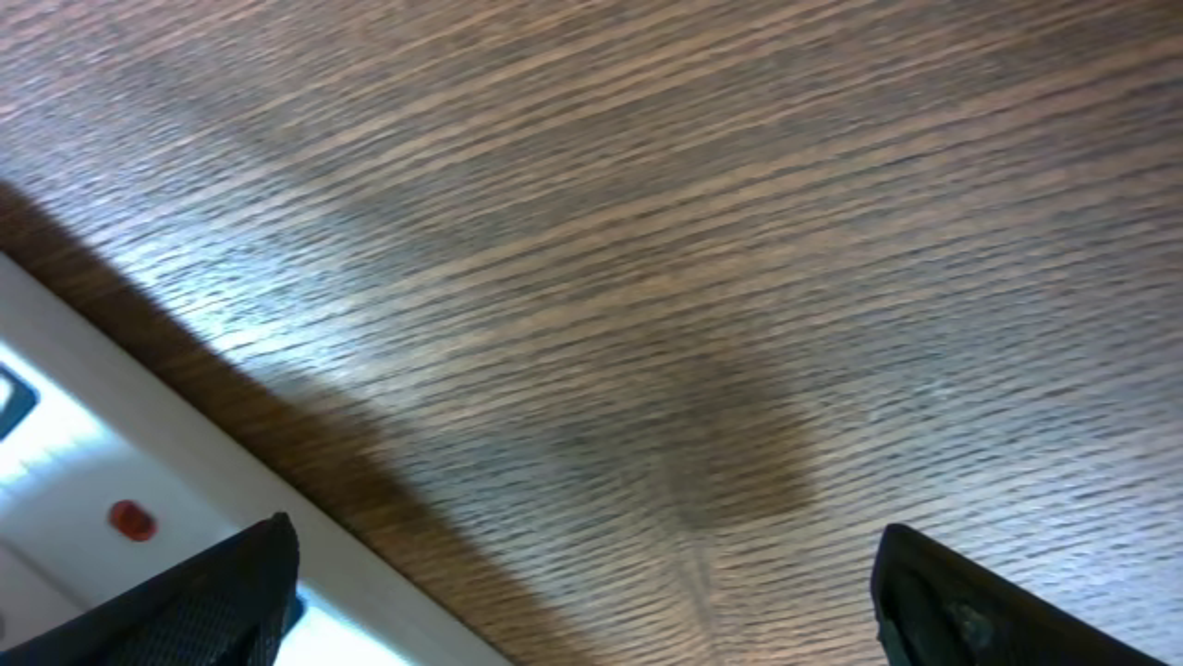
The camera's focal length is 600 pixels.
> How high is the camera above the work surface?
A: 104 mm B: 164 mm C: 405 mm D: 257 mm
A: 104 mm
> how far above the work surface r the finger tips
17 mm
